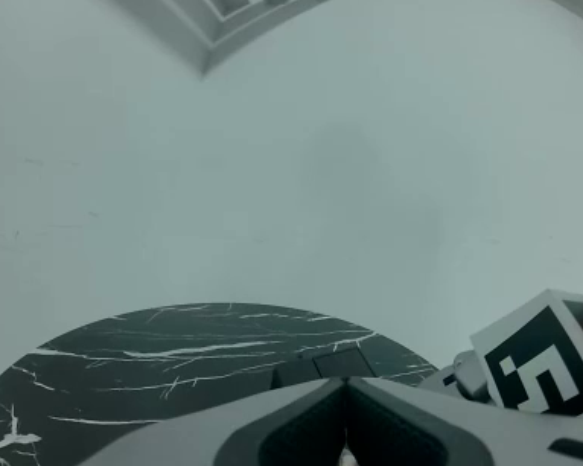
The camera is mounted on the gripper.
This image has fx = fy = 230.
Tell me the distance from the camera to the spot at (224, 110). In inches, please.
35.8 inches.
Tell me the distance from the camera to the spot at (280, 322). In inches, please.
22.5 inches.
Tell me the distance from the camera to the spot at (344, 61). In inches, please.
30.9 inches.
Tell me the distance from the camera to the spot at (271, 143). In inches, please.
34.1 inches.
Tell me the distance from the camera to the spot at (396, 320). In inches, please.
29.5 inches.
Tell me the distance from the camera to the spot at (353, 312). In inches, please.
31.3 inches.
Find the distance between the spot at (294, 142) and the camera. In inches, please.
33.2 inches.
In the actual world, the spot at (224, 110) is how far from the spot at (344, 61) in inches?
19.5 inches.
